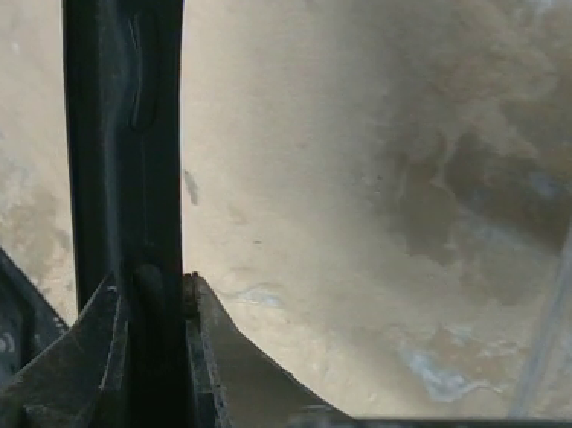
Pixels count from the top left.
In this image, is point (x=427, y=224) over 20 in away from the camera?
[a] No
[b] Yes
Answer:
[a] No
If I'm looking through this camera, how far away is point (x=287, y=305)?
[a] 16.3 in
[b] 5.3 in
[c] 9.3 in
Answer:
[c] 9.3 in
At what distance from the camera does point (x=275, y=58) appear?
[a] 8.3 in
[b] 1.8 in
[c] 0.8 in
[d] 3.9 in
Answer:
[a] 8.3 in
